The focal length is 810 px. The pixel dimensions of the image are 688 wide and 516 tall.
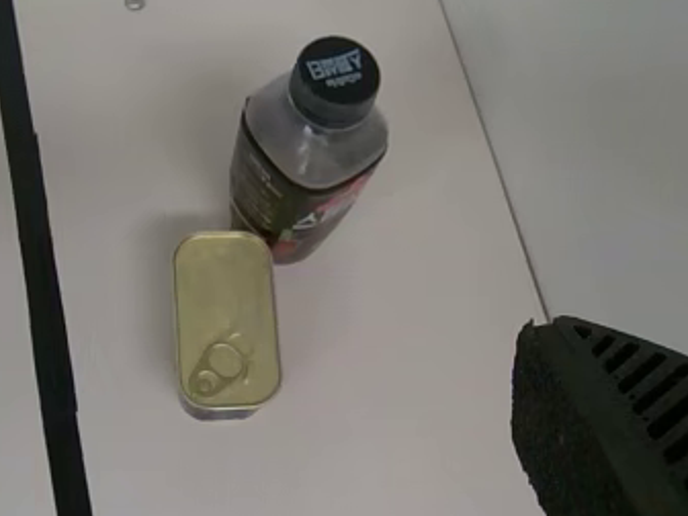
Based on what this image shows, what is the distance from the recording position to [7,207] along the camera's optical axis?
0.476 metres

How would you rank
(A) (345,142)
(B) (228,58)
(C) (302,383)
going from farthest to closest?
(B) (228,58), (C) (302,383), (A) (345,142)

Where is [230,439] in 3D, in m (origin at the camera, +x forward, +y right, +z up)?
(0.456, -0.065, -0.104)

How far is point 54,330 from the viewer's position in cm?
45.5

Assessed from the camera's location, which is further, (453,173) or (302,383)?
(453,173)

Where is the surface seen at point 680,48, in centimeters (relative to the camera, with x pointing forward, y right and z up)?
(40.4, 16.4, 10.2)

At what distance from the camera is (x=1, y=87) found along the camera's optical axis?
505 millimetres

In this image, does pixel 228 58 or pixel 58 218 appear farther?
pixel 228 58

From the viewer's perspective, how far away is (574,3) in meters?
0.474

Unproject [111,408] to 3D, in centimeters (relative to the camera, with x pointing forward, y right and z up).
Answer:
(44.7, -13.2, -8.5)

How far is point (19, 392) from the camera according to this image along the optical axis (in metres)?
0.438

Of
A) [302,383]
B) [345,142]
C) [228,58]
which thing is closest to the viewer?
[345,142]

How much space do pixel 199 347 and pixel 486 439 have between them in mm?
189

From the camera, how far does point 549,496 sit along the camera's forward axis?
0.333 ft

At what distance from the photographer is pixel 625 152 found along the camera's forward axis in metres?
0.452

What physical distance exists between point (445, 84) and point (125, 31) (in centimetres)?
22.6

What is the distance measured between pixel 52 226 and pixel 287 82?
18.5cm

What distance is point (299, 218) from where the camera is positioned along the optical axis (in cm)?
42.8

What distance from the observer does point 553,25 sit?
49.3 centimetres

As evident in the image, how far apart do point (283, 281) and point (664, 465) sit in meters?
0.425

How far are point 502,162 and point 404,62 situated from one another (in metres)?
0.102

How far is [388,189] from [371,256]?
0.168 feet
